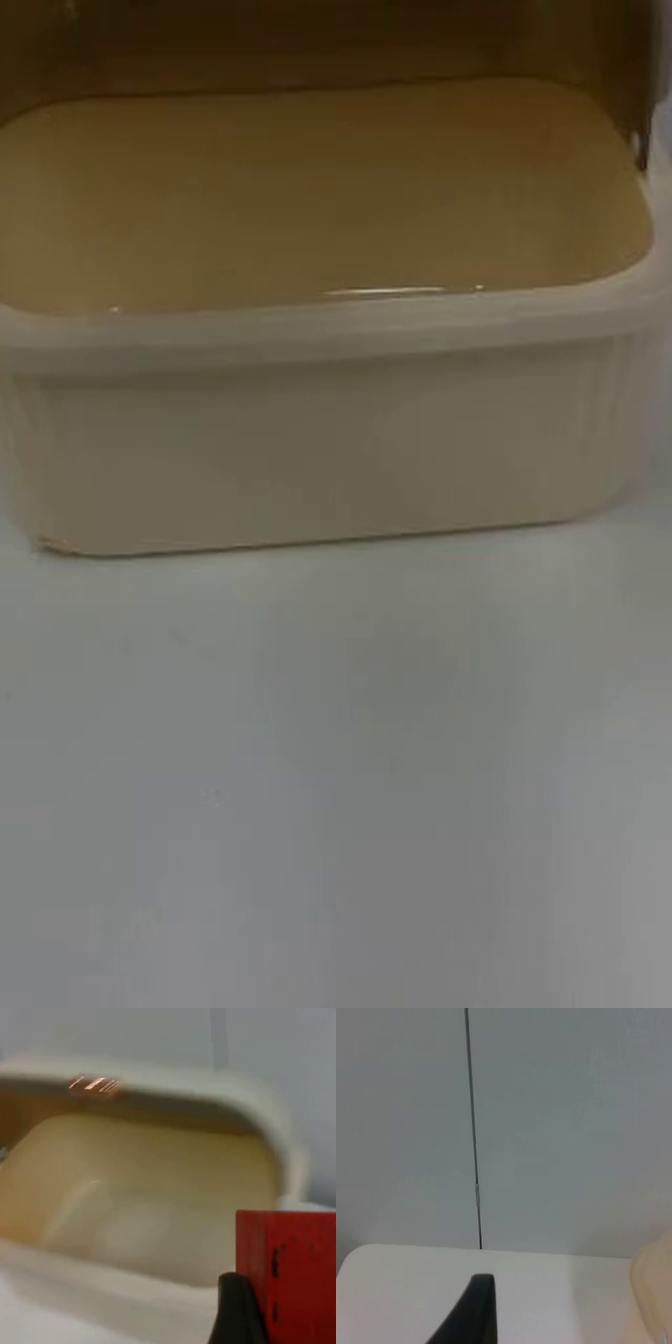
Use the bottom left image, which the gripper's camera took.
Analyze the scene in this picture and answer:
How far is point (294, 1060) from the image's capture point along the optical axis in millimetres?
485

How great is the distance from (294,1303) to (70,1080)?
0.361 metres

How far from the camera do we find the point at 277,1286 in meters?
0.098

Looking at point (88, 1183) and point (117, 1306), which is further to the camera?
point (88, 1183)

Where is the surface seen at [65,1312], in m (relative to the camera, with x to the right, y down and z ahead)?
(-0.118, 0.159, 0.494)

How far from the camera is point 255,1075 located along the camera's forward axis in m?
0.524

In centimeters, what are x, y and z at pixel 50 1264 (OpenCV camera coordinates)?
(-11.3, 8.6, 41.3)

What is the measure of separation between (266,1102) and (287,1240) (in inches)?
11.41

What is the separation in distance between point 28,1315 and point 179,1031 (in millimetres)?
383

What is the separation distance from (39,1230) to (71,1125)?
0.476ft

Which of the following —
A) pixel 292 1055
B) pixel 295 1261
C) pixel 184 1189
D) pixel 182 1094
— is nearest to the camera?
pixel 295 1261

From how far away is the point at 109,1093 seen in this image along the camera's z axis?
40.7 cm

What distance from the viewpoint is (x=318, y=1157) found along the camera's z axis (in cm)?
57.0

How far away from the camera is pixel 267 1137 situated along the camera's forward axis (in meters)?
0.351

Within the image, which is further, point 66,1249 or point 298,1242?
point 66,1249

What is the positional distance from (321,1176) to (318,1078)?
157mm

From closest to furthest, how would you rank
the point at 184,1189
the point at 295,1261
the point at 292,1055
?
the point at 295,1261 < the point at 292,1055 < the point at 184,1189

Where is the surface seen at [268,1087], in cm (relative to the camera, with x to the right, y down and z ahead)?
(12.3, -10.9, 52.7)

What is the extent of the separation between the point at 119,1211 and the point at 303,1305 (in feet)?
1.684

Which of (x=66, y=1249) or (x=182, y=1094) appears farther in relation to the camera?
(x=66, y=1249)

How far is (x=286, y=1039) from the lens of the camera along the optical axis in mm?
472

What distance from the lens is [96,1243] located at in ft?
1.841

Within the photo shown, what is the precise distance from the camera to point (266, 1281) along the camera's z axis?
0.098 m
